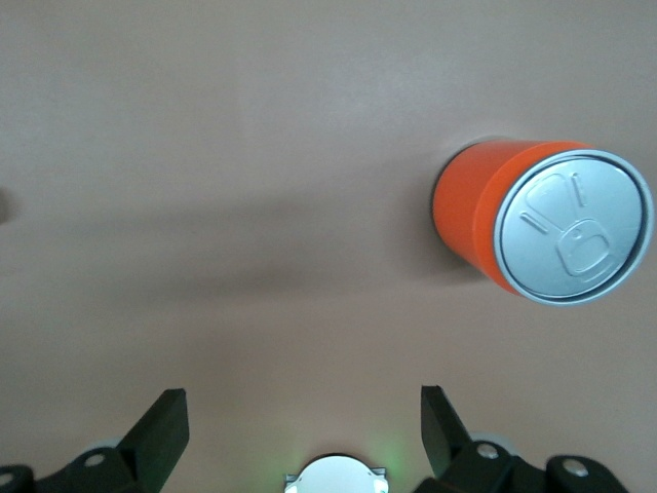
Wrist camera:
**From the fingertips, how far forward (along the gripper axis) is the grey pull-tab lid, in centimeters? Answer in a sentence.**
Along the tool axis, the grey pull-tab lid sits beyond the tool tip by 24.5 centimeters.

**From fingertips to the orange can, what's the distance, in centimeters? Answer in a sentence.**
The straight-line distance between the gripper tips and the orange can is 34.8 centimeters.

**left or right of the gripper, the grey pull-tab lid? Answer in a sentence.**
Measured against the claw, the grey pull-tab lid lies right.

